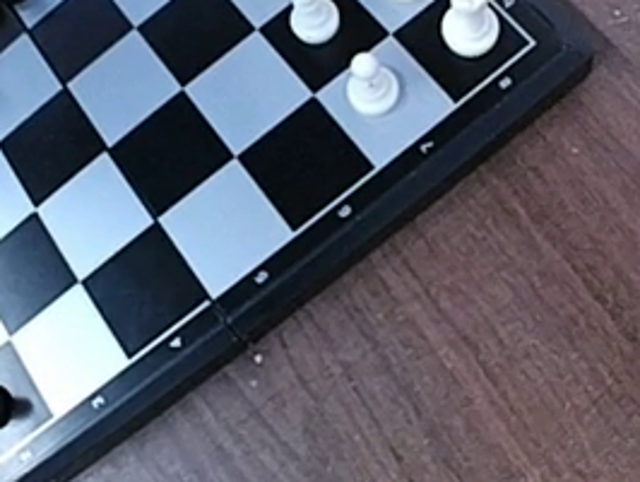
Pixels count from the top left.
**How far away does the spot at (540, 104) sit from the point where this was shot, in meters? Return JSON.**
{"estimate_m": 0.246}

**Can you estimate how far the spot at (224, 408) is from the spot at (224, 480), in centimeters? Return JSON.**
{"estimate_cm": 2.3}

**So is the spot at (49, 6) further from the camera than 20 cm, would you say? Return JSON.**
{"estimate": true}

